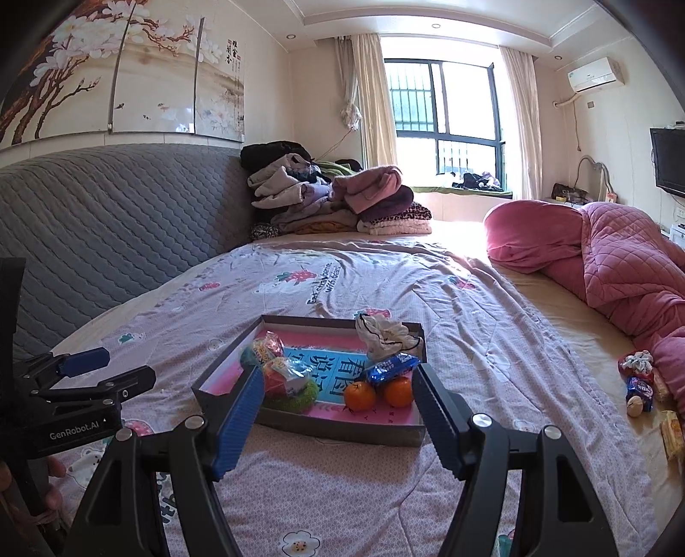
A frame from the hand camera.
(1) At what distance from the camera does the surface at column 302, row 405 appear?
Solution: approximately 29.2 cm
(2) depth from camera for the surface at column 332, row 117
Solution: approximately 235.4 cm
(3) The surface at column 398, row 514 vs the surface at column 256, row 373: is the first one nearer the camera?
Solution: no
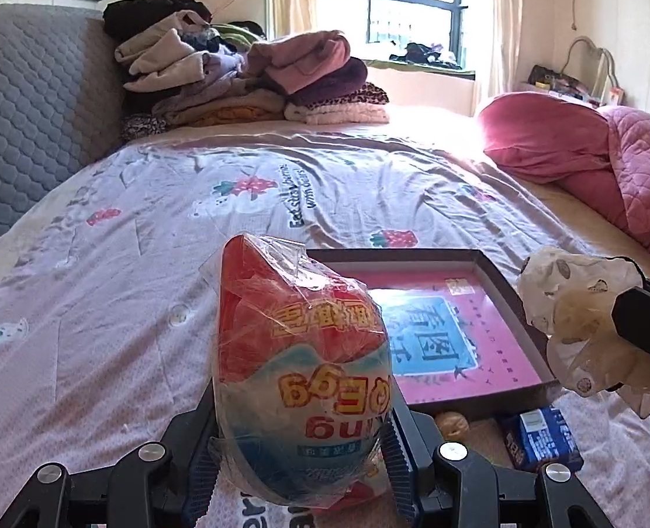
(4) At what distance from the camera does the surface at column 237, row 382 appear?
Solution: approximately 8.0 cm
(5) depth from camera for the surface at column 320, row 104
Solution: approximately 117.0 cm
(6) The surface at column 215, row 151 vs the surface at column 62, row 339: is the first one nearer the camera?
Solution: no
